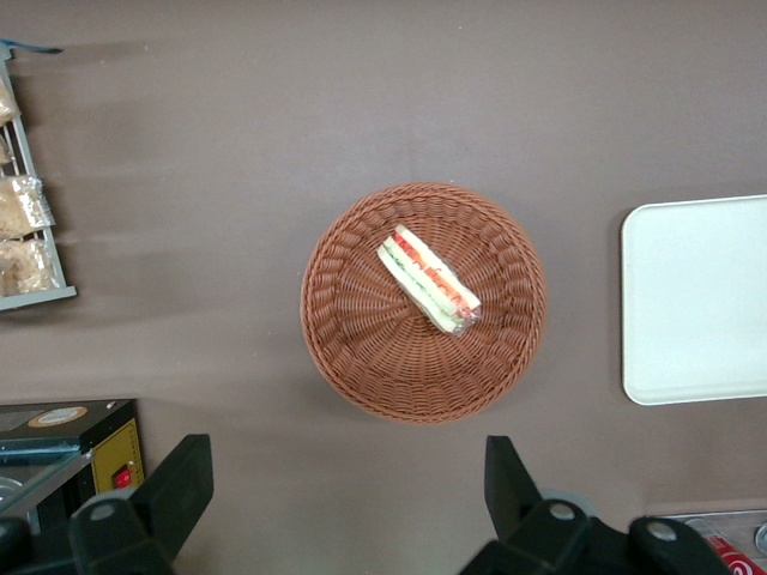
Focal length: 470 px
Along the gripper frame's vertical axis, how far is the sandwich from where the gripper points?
0.4 inches up.
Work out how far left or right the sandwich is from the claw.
2.4 inches right.
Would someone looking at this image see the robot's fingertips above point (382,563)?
Yes.
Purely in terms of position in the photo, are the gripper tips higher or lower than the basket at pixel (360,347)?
Lower.
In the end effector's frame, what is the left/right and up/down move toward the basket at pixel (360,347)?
0.8 inches left, 3.6 inches down.
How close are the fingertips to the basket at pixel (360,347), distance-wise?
17.4 inches.
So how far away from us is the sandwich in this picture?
20.3 inches.
